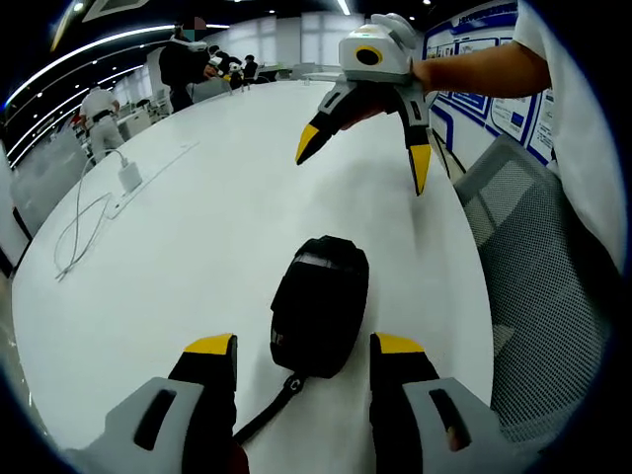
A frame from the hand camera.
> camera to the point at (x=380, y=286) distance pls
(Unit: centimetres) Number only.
18.8
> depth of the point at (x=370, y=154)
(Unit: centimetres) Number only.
37.3
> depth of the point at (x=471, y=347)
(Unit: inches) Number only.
5.5
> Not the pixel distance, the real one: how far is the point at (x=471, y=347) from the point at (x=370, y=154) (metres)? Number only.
0.362
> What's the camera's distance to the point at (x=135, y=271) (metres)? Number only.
0.185
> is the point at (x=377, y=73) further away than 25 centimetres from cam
No.
